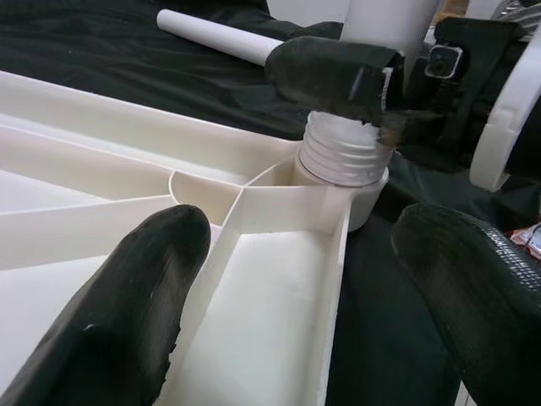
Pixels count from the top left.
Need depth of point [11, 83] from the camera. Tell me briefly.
Around 25.5 cm.
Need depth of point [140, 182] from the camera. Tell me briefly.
Around 20.3 cm.
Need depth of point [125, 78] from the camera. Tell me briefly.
Around 36.7 cm.
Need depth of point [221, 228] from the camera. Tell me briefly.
Around 18.0 cm.
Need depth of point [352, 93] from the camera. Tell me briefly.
Around 12.8 cm.
